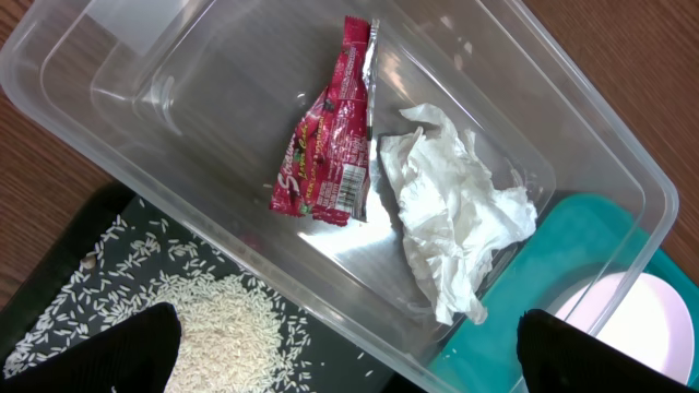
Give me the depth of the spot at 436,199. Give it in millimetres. 253 millimetres
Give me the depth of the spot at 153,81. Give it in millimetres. 237 millimetres
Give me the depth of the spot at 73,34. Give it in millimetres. 164 millimetres
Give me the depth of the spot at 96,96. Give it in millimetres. 224 millimetres
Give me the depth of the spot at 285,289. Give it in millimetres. 176 millimetres
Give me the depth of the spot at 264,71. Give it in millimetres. 252 millimetres
